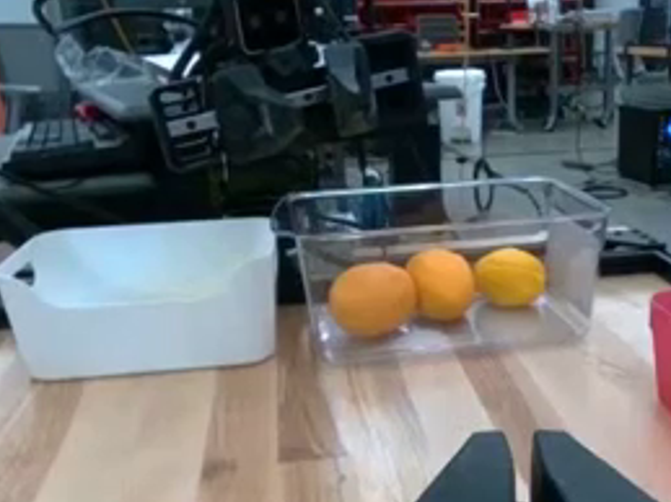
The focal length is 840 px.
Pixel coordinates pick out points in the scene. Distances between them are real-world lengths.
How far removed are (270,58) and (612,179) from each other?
4431 mm

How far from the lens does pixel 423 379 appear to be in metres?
0.61

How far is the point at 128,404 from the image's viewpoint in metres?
0.60

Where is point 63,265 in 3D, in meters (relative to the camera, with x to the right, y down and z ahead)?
(-0.227, 0.014, 0.749)

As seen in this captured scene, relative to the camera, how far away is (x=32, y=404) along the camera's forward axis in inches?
24.33

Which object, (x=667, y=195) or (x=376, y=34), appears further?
(x=667, y=195)

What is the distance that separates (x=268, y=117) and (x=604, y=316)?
0.33m

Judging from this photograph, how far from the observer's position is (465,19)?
488.3 cm

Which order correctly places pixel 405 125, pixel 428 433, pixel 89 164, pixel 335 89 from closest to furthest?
pixel 428 433, pixel 335 89, pixel 405 125, pixel 89 164

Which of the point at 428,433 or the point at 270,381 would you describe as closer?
the point at 428,433

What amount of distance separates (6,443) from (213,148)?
0.778 feet

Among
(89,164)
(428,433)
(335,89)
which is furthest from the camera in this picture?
(89,164)

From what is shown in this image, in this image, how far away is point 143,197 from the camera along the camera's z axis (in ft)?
3.49

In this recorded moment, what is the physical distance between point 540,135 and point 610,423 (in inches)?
183.53

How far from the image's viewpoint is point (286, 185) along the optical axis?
0.78 m

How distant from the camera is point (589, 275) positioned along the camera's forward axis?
2.154 feet

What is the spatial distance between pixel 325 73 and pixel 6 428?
323 mm

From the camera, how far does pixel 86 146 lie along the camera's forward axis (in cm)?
117.1

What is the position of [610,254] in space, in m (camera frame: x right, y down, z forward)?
(0.278, 0.004, 0.825)

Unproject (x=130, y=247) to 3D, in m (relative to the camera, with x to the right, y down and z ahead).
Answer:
(-0.174, -0.001, 0.763)

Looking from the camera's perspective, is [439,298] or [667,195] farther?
[667,195]

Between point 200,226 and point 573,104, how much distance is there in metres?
4.50

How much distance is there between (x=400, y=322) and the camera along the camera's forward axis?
0.66 metres
